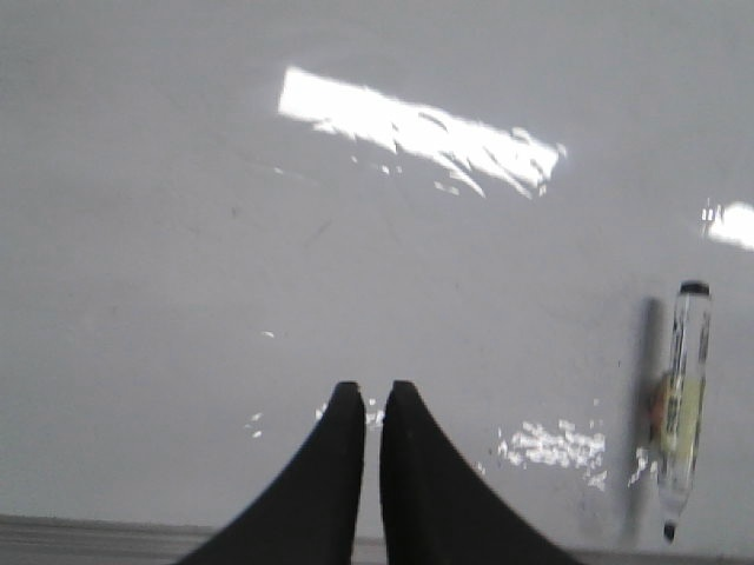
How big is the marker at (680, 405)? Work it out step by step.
Physical span ≈ 13.8 cm
Edges: (666, 539), (694, 281)
Apparent span = √((694 − 666)² + (539 − 281)²) = 260 px
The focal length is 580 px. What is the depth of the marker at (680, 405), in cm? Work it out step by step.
Depth = focal length × physical span ÷ apparent span = 580 × 13.8 ÷ 260 = 30.8 cm
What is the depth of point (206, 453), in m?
0.233
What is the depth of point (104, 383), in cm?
22.3
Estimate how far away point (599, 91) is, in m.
0.317
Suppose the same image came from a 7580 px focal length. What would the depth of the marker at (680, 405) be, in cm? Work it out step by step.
Depth = focal length × physical span ÷ apparent span = 7580 × 13.8 ÷ 260 = 402.3 cm
